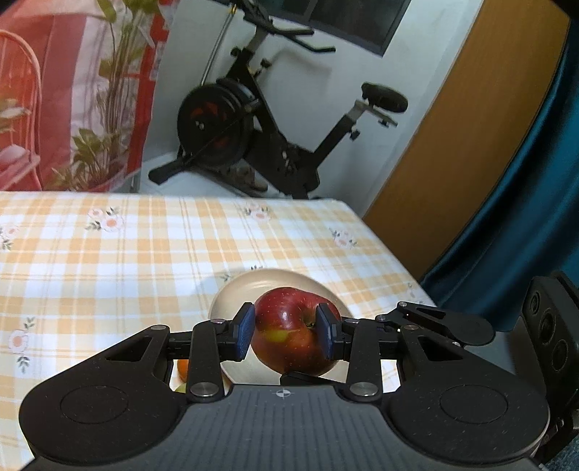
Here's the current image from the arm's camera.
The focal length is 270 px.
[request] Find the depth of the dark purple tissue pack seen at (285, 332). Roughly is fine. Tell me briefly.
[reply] I don't see any dark purple tissue pack in this image.
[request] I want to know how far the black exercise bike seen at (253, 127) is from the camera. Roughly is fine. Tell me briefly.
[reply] The black exercise bike seen at (253, 127) sits about 1.23 m away.
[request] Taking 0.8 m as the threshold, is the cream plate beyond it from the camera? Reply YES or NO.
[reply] NO.
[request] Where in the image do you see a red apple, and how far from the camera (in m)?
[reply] (290, 348), 0.14 m
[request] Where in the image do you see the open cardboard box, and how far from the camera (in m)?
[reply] I don't see an open cardboard box.
